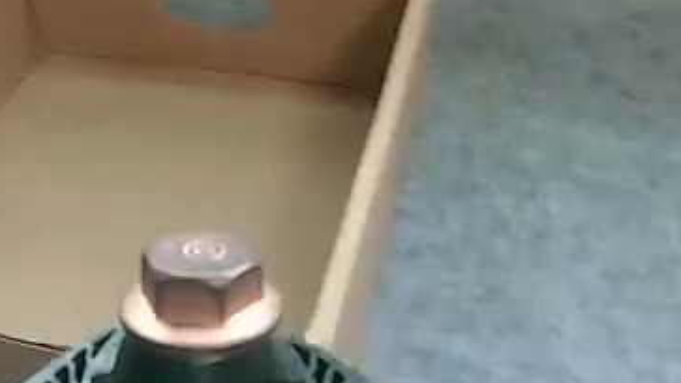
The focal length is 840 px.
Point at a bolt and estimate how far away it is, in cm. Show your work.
Position in the image: (201, 278)
Opposite edges: (141, 280), (263, 280)
Size in pixels = 263 - 141 = 122 px
Physical size ≈ 1.6 cm
Distance from the camera = focal length · physical size / size in pixels = 840 · 1.6 / 122 = 11.0 cm
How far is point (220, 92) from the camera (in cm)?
36.4
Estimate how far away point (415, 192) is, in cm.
31.6
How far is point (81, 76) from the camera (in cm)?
37.7
